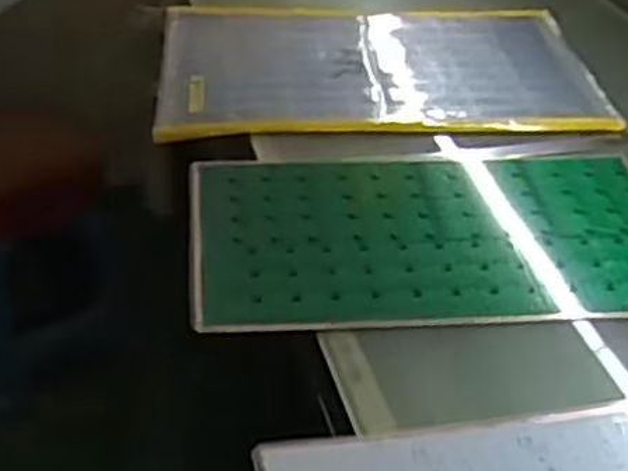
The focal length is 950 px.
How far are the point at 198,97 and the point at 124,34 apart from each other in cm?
58.4

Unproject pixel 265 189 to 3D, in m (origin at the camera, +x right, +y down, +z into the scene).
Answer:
(-0.060, -0.056, 1.175)

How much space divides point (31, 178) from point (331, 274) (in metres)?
0.90

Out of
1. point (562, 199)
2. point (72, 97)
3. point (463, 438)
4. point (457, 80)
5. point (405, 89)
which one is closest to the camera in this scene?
point (463, 438)

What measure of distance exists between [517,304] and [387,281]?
0.14m

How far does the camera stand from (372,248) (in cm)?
108.7

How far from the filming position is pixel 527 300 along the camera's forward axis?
1029mm

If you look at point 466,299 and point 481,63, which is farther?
point 481,63

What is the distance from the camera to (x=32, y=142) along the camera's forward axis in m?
1.75

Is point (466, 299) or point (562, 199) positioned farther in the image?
point (562, 199)

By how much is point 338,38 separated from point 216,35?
0.624ft

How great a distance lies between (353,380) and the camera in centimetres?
93.3

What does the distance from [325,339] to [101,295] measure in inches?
34.82

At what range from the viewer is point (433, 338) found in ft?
3.31

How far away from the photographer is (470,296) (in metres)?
1.04

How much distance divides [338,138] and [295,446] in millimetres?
638

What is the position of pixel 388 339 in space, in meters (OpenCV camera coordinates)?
(0.078, 0.109, 0.994)

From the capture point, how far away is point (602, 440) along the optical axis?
2.908 feet

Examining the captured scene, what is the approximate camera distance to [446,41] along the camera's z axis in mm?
1473

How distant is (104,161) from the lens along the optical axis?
5.743ft

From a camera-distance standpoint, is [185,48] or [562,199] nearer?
[562,199]

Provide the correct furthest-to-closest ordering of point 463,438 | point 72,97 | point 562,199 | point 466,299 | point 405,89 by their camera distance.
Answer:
1. point 72,97
2. point 405,89
3. point 562,199
4. point 466,299
5. point 463,438

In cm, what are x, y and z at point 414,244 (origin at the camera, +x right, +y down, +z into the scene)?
(11.4, 1.0, 108.6)
